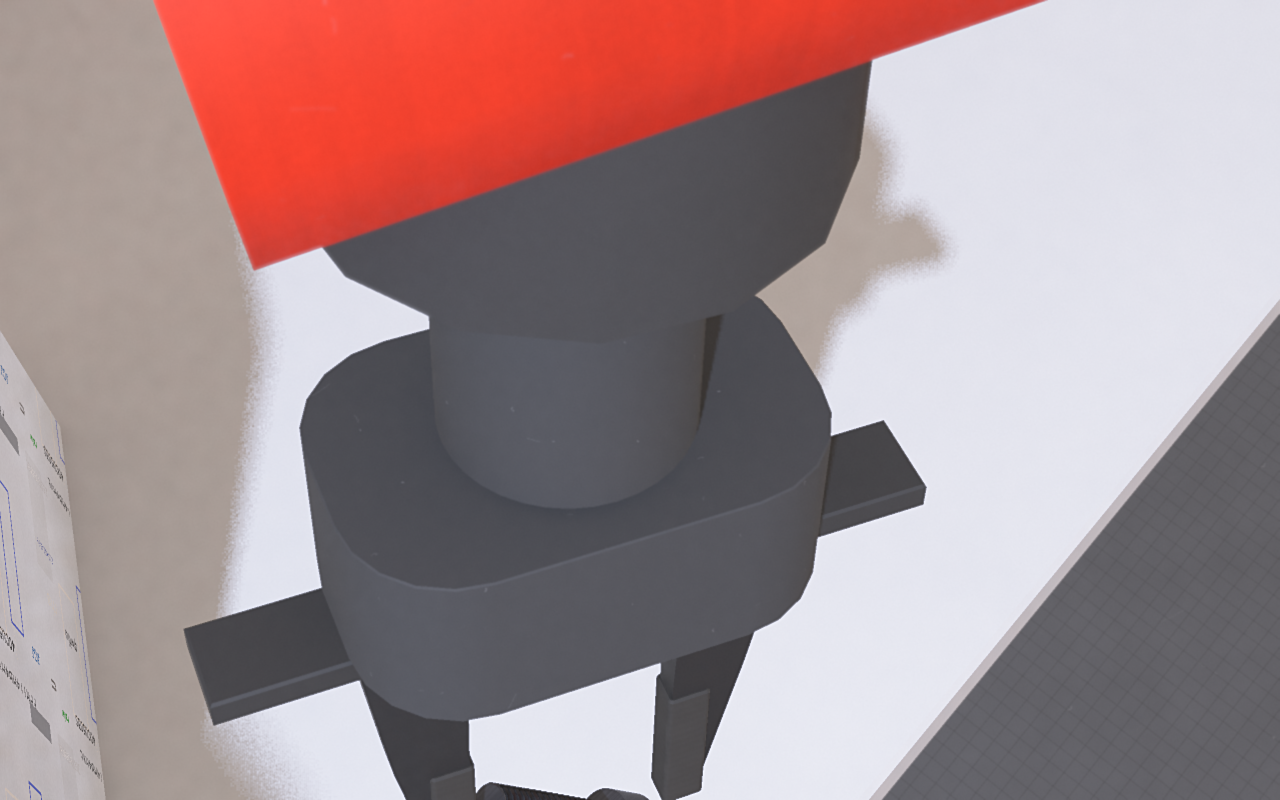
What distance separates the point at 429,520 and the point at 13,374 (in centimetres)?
27.3

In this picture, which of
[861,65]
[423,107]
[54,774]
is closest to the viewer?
[423,107]

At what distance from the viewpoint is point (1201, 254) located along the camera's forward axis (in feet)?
2.129

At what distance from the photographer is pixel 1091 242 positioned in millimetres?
651

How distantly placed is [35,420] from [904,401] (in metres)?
0.240

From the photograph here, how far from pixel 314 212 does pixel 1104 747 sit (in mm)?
1302

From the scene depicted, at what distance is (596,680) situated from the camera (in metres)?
0.365

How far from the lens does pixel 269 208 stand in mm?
238

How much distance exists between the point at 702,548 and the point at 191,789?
0.922 feet

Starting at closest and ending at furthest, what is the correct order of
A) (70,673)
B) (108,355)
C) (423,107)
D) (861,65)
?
(423,107) → (861,65) → (70,673) → (108,355)

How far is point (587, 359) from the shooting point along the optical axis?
0.318 meters

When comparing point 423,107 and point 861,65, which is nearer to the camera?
point 423,107

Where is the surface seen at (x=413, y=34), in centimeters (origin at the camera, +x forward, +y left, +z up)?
(22.4, 2.3, 3.7)

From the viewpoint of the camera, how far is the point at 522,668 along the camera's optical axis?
0.354 metres

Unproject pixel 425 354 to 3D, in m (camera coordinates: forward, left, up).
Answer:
(0.367, 0.035, 0.008)

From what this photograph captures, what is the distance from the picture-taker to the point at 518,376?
1.055 feet

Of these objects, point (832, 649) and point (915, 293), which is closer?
point (832, 649)

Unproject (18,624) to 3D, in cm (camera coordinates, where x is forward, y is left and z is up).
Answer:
(52.6, 14.7, -5.3)

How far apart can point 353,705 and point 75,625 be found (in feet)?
0.253

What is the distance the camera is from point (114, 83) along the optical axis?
26.81 inches

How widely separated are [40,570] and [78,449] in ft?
0.236

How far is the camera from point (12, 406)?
0.572 metres
